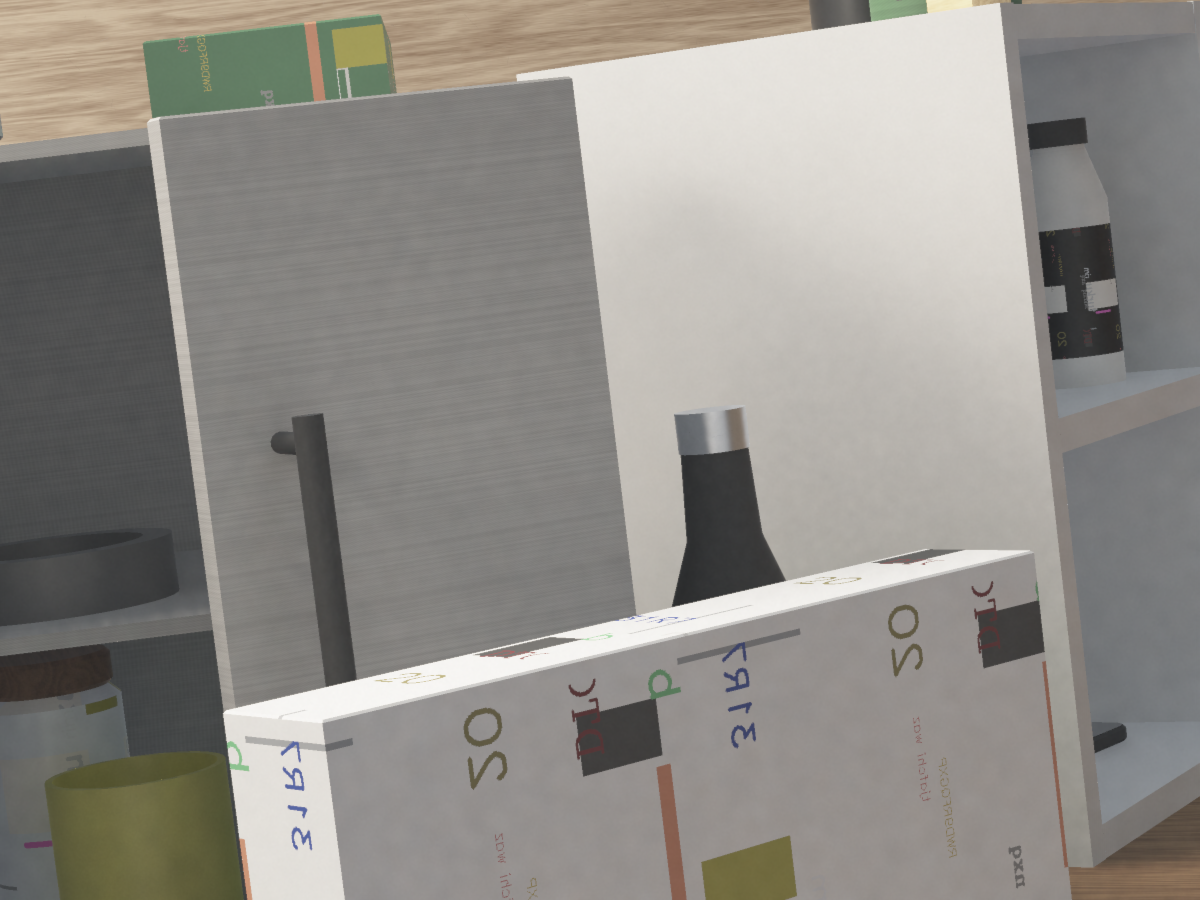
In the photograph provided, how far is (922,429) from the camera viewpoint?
139.5cm

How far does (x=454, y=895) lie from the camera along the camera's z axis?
2.922 feet

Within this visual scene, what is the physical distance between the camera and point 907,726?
100.8cm

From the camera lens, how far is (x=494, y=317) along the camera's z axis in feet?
3.63

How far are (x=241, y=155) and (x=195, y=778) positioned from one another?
10.54 inches

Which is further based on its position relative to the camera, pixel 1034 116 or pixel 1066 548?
pixel 1034 116

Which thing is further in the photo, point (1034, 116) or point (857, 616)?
point (1034, 116)

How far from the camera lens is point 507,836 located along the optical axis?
903 mm

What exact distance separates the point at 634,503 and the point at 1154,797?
28.3cm

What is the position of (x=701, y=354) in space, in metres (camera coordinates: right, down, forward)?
(0.048, -0.045, 1.448)

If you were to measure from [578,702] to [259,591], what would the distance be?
0.621 ft

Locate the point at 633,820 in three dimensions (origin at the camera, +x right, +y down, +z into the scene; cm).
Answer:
(1.0, 11.3, 93.4)

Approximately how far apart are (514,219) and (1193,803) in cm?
55.5

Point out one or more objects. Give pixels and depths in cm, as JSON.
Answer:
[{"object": "box", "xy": [270, 66], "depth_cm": 117.6}]

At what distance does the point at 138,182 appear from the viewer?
4.539ft

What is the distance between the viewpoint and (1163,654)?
5.302 ft

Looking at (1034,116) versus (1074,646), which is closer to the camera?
(1074,646)

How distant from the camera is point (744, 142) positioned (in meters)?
1.42
